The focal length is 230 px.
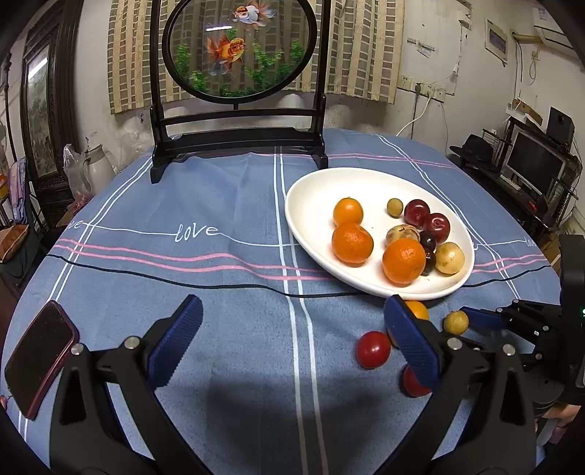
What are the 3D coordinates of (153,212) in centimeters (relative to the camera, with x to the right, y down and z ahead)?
(-21.1, -3.0, 29.3)

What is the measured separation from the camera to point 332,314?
192mm

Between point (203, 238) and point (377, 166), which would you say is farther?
point (377, 166)

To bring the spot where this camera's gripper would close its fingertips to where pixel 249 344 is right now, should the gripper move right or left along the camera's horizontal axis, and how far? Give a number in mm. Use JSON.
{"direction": "left", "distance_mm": 35}

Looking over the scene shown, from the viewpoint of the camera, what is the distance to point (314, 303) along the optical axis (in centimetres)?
20.0

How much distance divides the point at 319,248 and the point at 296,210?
2.21 inches

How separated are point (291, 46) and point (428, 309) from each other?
18.70 inches

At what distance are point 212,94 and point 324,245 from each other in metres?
0.37

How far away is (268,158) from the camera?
454 mm

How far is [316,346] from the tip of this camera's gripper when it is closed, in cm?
7.2

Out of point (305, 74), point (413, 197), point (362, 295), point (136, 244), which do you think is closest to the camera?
point (362, 295)

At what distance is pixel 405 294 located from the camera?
0.544 feet

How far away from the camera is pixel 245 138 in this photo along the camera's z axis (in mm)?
434

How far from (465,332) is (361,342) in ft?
0.42

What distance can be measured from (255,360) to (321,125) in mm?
434

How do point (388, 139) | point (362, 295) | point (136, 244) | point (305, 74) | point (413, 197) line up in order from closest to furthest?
point (362, 295)
point (136, 244)
point (413, 197)
point (388, 139)
point (305, 74)

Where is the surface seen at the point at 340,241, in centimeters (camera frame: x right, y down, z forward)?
(4.6, 1.0, 21.5)

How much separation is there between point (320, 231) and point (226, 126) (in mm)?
969

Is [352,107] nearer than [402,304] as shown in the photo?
No

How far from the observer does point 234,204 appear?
31.1 cm

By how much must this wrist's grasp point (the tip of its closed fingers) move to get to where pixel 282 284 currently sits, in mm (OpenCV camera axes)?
(-9, 16, 82)

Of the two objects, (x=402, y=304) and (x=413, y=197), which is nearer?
(x=402, y=304)

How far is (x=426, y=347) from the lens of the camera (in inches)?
2.57

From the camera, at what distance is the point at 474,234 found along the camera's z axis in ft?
0.92

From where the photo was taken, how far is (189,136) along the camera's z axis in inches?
16.28

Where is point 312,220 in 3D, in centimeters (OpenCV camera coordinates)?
(2.4, -1.4, 28.1)

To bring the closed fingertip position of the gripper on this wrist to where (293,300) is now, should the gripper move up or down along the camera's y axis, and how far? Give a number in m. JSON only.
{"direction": "down", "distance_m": 0.028}
